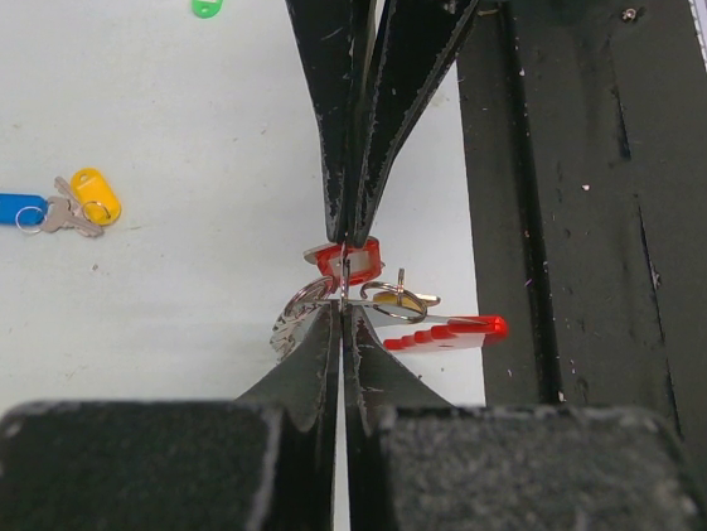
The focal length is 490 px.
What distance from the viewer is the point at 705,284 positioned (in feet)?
0.948

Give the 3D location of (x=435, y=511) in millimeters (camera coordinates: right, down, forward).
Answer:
(5, 15, 31)

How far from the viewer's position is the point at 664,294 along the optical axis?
290 millimetres

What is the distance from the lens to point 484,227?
31.5 centimetres

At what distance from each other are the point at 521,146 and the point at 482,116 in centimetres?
3.4

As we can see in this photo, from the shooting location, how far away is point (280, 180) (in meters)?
0.327

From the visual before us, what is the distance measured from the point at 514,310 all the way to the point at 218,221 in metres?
0.197

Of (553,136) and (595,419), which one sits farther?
(553,136)

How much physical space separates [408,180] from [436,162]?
23 millimetres

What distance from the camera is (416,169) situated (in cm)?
32.3

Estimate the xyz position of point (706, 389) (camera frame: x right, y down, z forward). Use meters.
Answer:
(0.196, 0.069, 0.275)

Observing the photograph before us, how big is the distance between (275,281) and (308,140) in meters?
0.099

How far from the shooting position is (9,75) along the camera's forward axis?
36.5cm

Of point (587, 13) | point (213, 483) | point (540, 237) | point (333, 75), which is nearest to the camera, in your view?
point (213, 483)

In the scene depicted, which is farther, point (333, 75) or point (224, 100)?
point (224, 100)

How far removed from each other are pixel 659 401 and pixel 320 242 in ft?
0.707

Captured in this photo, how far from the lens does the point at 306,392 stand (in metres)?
0.082

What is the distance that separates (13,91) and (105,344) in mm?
213

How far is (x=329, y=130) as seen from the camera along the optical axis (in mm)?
120

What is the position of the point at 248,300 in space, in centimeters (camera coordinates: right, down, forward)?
(-6.6, 2.2, 30.9)

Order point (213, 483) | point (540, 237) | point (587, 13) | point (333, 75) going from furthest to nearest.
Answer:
point (587, 13)
point (540, 237)
point (333, 75)
point (213, 483)

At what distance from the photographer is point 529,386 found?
292mm

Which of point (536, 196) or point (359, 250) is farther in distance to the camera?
point (536, 196)
